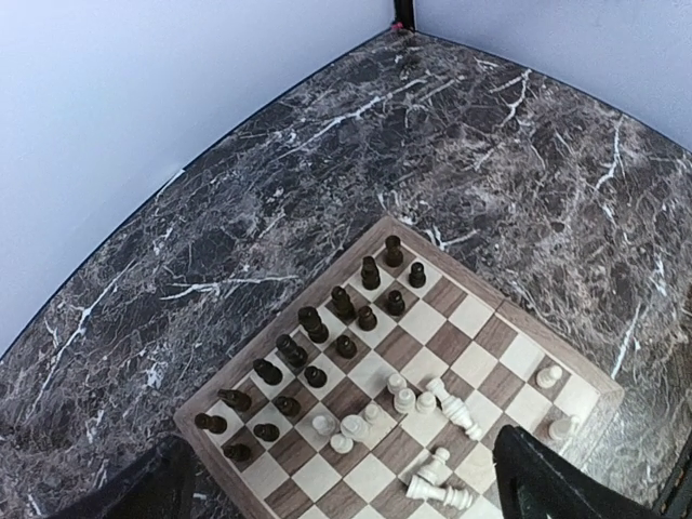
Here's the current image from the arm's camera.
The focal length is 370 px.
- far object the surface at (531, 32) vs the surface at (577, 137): The surface at (531, 32)
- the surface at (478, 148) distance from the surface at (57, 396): 628 millimeters
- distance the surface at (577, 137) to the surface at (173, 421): 601 millimeters
